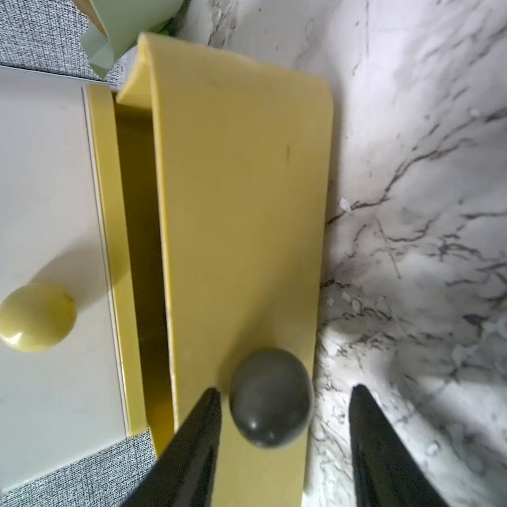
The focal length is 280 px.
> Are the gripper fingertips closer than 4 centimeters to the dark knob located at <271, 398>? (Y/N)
Y
